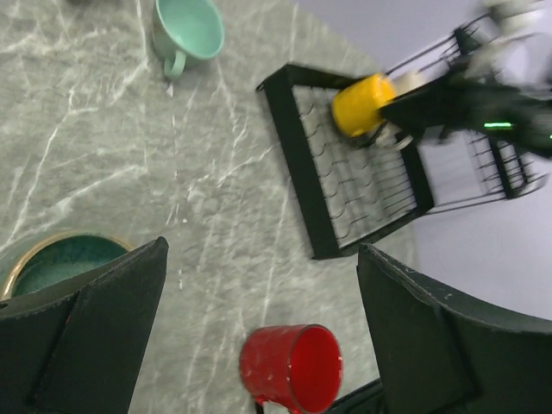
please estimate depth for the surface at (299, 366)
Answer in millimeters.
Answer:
406 millimeters.
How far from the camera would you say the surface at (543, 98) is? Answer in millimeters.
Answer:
333 millimeters.
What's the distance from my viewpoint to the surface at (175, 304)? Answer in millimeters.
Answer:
354 millimeters.
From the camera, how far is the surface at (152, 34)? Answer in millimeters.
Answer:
412 millimeters.
